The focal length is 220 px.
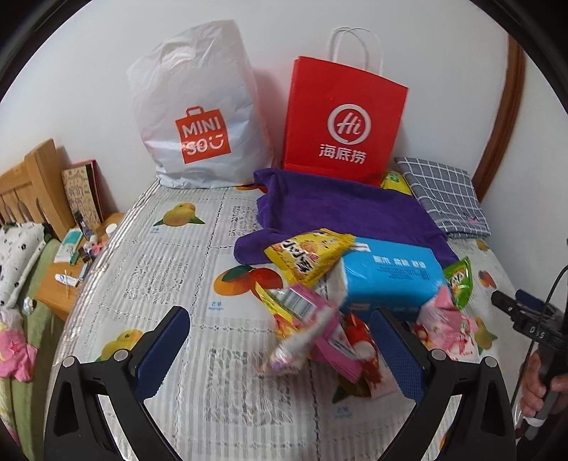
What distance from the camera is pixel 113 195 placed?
547 mm

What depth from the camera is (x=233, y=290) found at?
0.25m

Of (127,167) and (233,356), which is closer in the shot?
(233,356)

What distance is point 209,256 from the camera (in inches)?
11.01

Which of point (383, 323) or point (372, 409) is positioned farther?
point (372, 409)

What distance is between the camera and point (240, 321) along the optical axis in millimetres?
218

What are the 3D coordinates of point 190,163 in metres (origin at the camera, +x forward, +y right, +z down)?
(0.352, -0.162, -0.150)

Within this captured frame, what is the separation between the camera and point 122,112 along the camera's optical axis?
14.67 inches

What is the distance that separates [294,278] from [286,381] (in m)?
0.11

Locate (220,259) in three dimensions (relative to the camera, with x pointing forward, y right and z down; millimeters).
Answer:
(278, -78, 17)

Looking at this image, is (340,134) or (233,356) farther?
(340,134)

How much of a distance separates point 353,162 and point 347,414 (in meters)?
0.42

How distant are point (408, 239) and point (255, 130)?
340 millimetres

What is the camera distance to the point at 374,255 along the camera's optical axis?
229 mm

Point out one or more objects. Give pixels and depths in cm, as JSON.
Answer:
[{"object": "red paper bag", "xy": [343, 121], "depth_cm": 34.6}, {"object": "yellow packet", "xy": [305, 252], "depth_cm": 21.9}, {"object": "white MINISO bag", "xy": [199, 124], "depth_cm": 31.3}, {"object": "blue tissue pack", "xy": [389, 273], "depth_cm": 21.3}, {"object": "red packet", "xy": [362, 349], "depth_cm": 15.5}, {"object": "purple towel", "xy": [341, 213], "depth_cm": 38.9}]

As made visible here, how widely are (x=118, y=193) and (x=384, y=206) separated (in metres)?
0.75

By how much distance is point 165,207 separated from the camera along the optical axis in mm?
345

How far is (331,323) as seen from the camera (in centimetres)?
15.8
